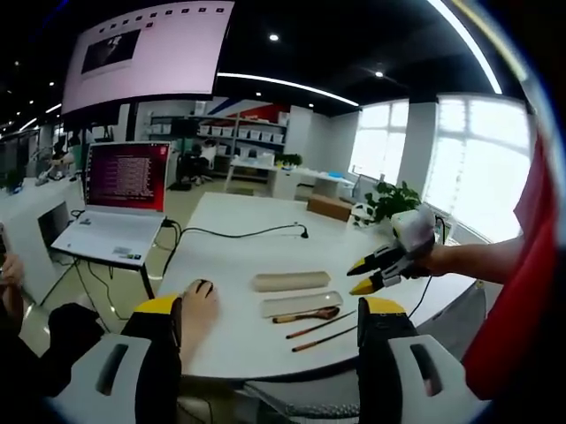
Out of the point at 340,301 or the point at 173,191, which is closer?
the point at 340,301

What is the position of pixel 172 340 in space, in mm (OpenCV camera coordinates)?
(-49, 59, 62)

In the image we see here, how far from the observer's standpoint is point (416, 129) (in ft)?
7.960

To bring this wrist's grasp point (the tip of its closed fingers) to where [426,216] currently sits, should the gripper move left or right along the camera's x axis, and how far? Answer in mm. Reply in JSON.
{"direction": "right", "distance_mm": 233}

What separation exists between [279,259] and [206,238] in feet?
0.967

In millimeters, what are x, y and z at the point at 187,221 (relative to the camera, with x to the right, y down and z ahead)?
(-1337, 99, 2540)

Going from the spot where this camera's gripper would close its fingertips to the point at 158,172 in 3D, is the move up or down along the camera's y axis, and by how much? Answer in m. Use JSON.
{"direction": "up", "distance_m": 0.185}

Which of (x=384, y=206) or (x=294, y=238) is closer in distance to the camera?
(x=294, y=238)

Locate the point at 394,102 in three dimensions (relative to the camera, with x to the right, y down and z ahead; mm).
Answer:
(2590, -2488, 2968)

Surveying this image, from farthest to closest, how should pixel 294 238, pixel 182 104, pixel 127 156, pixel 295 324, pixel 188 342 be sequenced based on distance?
pixel 182 104 → pixel 294 238 → pixel 127 156 → pixel 295 324 → pixel 188 342

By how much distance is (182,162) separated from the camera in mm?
4228

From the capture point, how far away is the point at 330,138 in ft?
19.912

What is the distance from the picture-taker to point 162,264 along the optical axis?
1622 mm

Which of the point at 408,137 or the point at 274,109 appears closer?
the point at 408,137

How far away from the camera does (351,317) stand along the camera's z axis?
16.99 inches

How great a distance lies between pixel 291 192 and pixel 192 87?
3.114m

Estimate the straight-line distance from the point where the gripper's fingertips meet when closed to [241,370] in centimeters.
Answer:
29.2

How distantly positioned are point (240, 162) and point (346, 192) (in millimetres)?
2319

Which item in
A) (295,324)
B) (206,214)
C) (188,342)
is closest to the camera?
(188,342)

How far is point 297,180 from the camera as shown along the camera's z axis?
3.395 meters

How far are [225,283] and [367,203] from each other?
1.056 metres

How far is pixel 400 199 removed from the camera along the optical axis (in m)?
1.028

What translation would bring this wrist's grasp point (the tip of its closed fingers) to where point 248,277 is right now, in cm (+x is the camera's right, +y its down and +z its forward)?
(-8.4, 14.0, 41.4)

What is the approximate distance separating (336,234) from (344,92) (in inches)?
186.53

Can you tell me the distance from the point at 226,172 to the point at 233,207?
487.1 centimetres

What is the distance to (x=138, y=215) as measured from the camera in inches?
19.51

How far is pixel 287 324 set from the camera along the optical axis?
1.297ft
